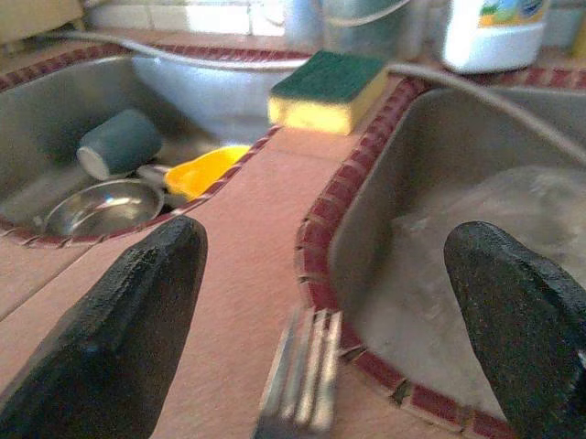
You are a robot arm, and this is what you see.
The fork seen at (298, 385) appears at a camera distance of 12.7 centimeters.
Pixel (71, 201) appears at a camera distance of 47.5 centimeters.
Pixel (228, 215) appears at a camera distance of 20.8 centimeters.
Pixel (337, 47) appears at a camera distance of 34.2 centimeters.
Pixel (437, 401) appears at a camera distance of 12.5 centimeters.
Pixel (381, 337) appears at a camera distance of 29.5 centimeters.
